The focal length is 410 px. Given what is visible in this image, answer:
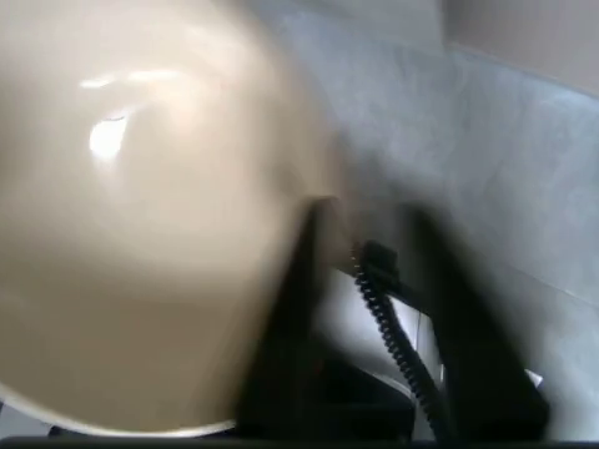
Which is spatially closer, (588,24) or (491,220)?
(588,24)

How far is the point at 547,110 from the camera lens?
57.6 centimetres

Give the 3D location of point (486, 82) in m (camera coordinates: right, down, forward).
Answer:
(0.289, -0.220, 0.605)

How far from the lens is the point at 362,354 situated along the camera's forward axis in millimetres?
696

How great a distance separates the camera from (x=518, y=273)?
60.9cm

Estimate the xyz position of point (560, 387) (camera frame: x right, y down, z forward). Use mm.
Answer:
(410, 256, 601)

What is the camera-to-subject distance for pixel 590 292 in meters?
0.572

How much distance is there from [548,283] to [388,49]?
0.451 m

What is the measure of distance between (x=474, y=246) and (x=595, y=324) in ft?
0.691

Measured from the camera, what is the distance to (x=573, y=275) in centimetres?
57.9

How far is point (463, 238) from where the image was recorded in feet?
2.090

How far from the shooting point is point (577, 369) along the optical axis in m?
0.589

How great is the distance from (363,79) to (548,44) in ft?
0.936

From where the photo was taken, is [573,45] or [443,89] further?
[443,89]

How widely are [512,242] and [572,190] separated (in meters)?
0.115

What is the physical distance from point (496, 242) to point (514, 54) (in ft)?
0.920

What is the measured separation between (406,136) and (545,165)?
217mm

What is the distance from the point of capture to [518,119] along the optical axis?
59.2cm

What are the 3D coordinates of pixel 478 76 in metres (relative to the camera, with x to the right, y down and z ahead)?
(0.278, -0.230, 0.609)

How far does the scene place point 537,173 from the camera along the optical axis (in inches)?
23.13

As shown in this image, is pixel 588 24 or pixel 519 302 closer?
pixel 588 24
